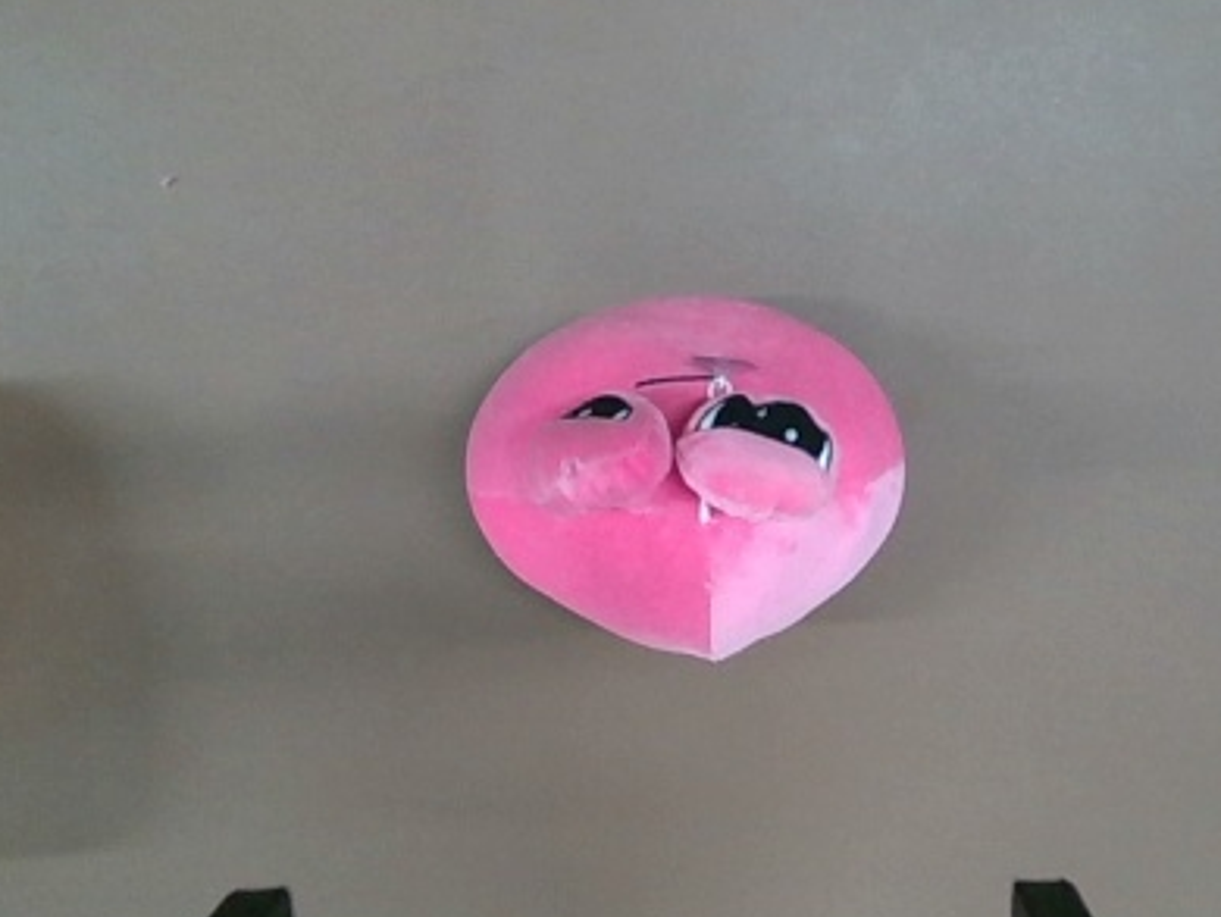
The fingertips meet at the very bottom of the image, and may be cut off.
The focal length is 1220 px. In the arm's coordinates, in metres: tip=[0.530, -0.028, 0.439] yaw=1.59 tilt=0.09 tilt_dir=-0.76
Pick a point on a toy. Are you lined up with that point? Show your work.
Toy: at (684, 464)
Where the gripper would land: (745, 499)
Error right in the picture: about -0.022 m
Error up in the picture: about 0.011 m
Picture right, in the arm's axes = (cos(yaw), sin(yaw)) = (cos(1.59), sin(1.59)) = (-0.019, 1.000)
Picture up, in the arm's axes = (-sin(yaw), cos(yaw)) = (-1.000, -0.019)
Move = error right * picture right + error up * picture up = -0.022 * (-0.019, 1.000) + 0.011 * (-1.000, -0.019) = (-0.011, -0.022) m
New position = tip + move = (0.530, -0.028) + (-0.011, -0.022) = (0.519, -0.050) m
Distance to move = sqrt((-0.011)^2 + (-0.022)^2) = 0.025 m
Lined up (within 0.02 m)? 0.025 >= 0.02, so no
